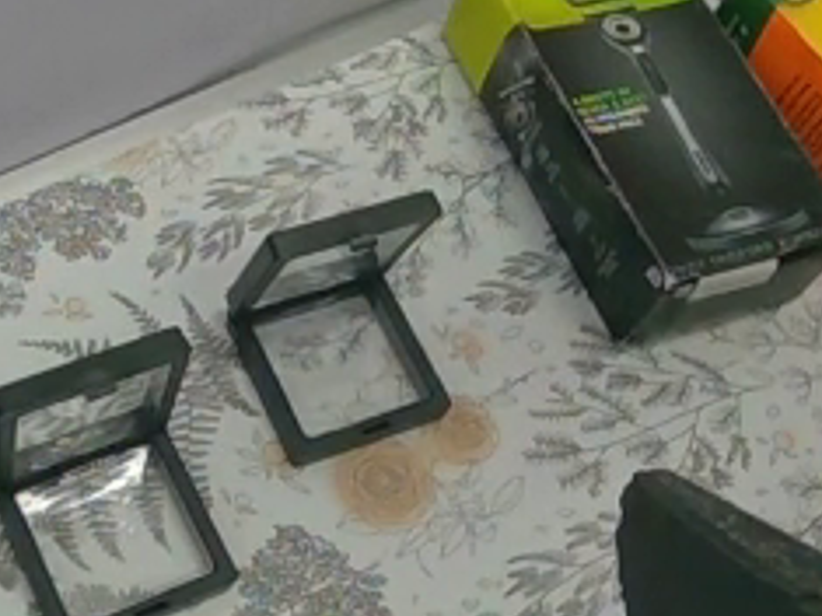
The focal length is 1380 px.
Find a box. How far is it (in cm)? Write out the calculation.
Pixel: (690, 215)
Edges: (533, 181), (744, 64)
Span in pixels = sqrt((744 - 533)**2 + (181 - 64)**2) = 241 px
Physical span ~ 9.1 cm
Depth = focal length * physical span / span in pixels = 1380 * 9.1 / 241 = 52.1 cm
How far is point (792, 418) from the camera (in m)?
0.51
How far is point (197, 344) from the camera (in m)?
0.48
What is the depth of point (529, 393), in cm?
49.7
